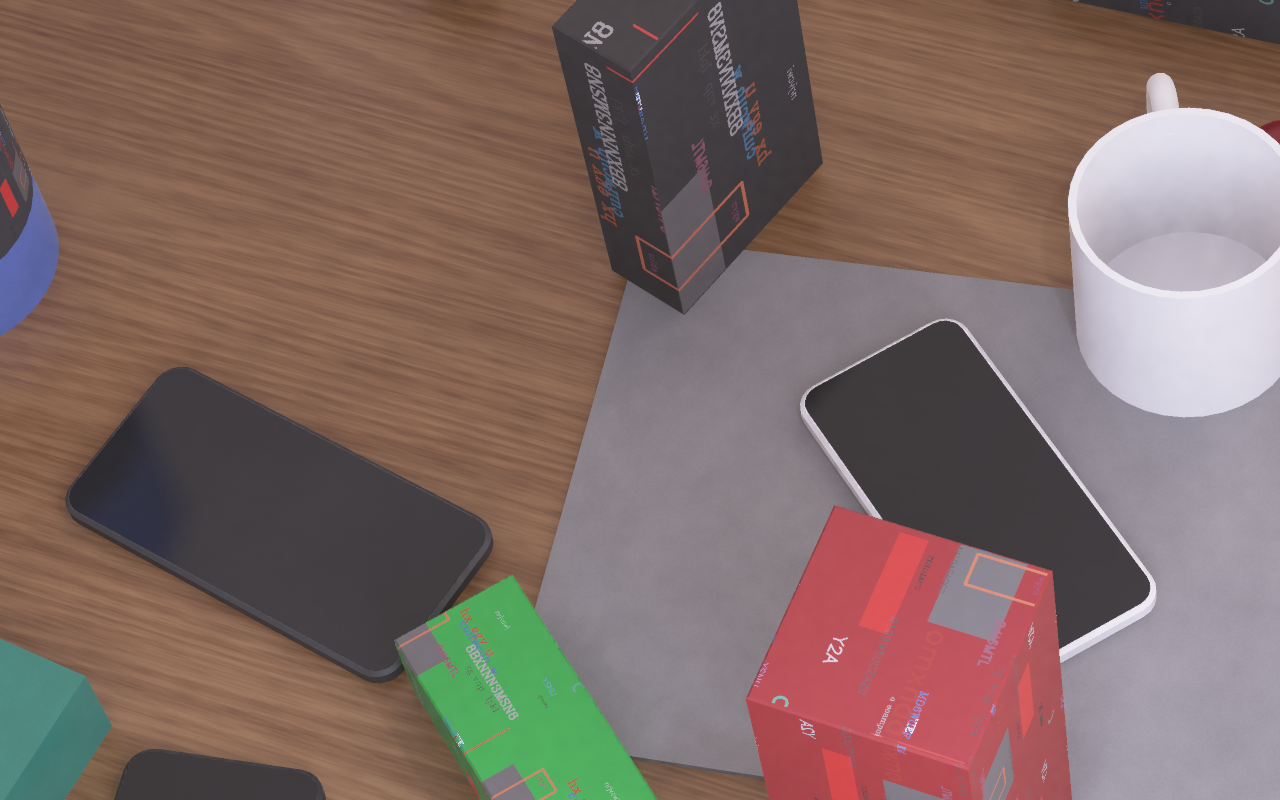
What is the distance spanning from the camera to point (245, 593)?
1.445 meters

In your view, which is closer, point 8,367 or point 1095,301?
point 1095,301

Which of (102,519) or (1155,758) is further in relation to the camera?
(102,519)

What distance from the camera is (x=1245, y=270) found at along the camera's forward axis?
146.4cm

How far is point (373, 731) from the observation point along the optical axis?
4.642 ft

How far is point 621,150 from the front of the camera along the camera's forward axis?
1416 mm

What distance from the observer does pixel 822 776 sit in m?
1.192

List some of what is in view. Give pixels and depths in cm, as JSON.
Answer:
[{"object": "mug", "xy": [1179, 235], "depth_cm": 147.7}]

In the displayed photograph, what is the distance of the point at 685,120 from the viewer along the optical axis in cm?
141.2

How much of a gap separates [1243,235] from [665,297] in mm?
225

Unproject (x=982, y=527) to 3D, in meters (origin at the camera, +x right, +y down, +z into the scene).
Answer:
(0.127, 0.047, 1.414)

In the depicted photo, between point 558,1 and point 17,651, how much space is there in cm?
37.2

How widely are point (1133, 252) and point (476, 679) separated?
0.313 metres

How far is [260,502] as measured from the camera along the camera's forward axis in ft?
4.809

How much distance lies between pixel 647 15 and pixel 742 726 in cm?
26.1

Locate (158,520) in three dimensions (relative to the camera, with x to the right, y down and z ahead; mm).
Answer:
(-185, 46, 1468)

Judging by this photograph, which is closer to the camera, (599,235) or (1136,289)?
(1136,289)

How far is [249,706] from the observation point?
142.8cm
